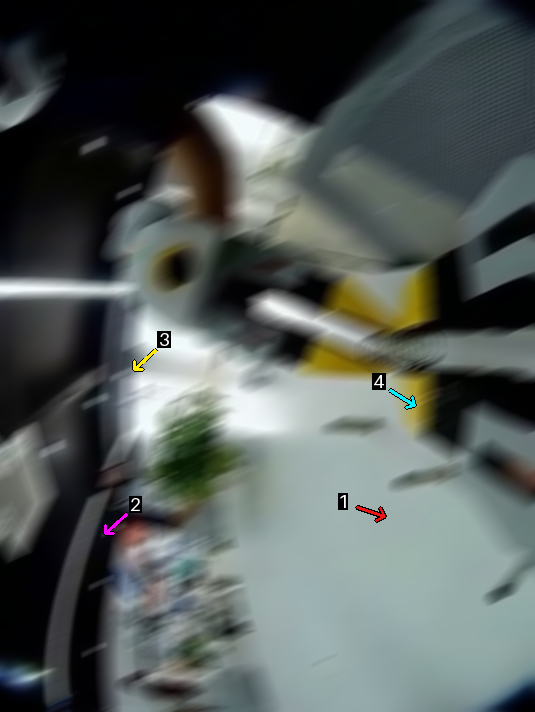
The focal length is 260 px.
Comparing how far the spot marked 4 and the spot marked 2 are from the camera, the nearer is the spot marked 4.
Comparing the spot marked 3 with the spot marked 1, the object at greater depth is the spot marked 3.
